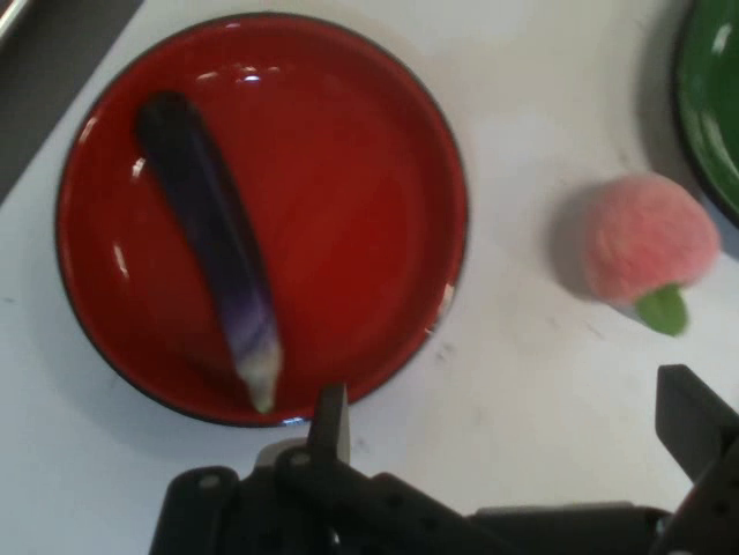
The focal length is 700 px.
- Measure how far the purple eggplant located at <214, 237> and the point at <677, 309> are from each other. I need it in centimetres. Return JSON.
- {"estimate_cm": 26.4}
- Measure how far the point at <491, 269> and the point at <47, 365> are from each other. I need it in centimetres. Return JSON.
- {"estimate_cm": 28.1}
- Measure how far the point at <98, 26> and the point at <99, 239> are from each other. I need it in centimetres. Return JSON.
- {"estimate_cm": 18.7}
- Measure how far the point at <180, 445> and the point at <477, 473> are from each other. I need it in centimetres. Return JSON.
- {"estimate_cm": 17.9}
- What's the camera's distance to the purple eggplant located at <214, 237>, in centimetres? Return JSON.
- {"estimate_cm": 40.3}
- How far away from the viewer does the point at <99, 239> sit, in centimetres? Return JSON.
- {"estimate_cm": 43.0}
